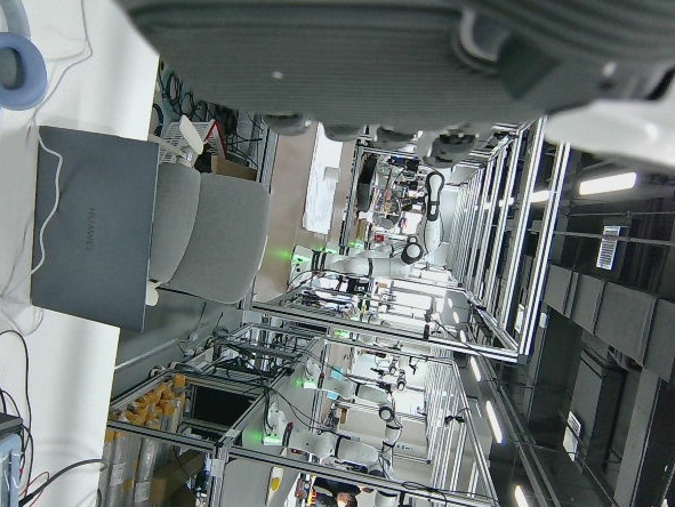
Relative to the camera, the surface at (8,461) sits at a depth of 31.3 in.
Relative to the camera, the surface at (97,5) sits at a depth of 36.5 in.
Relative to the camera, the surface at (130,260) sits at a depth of 34.8 in.
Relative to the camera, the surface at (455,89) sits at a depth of 4.0 in.
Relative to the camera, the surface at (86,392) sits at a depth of 41.1 in.
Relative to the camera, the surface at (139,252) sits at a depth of 34.7 in.
